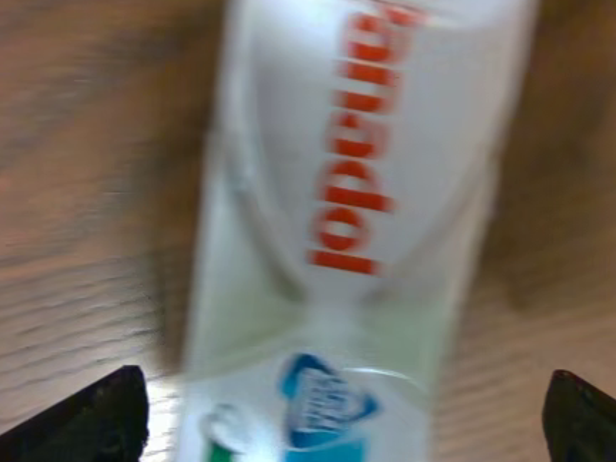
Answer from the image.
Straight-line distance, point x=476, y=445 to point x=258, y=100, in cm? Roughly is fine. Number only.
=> 10
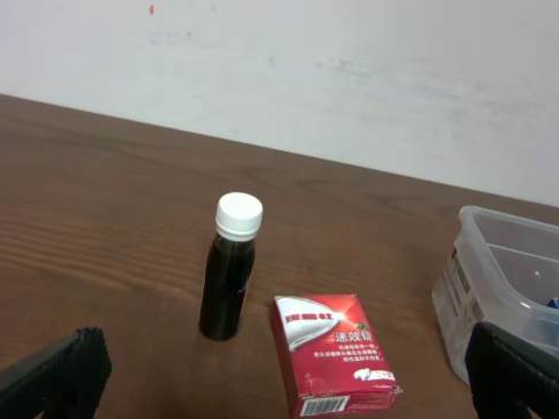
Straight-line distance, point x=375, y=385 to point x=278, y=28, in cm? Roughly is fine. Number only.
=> 45
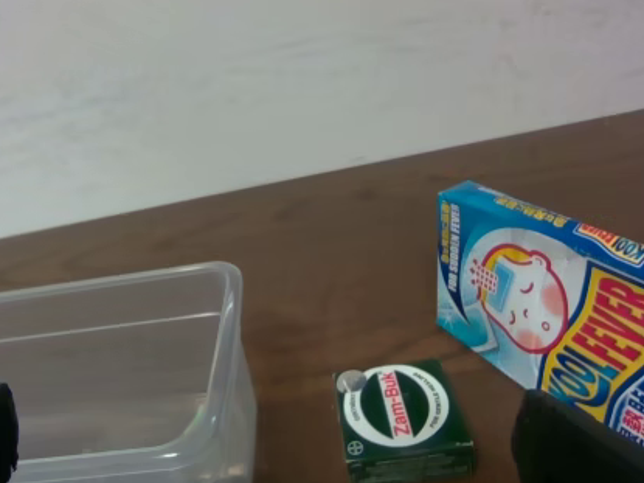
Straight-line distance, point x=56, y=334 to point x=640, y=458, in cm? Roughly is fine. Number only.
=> 32
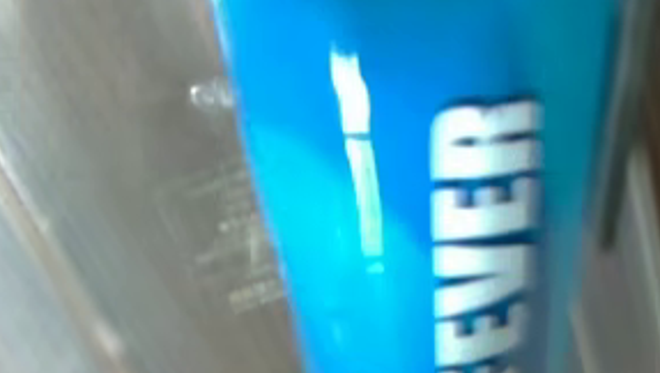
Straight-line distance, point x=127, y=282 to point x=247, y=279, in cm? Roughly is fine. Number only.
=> 3
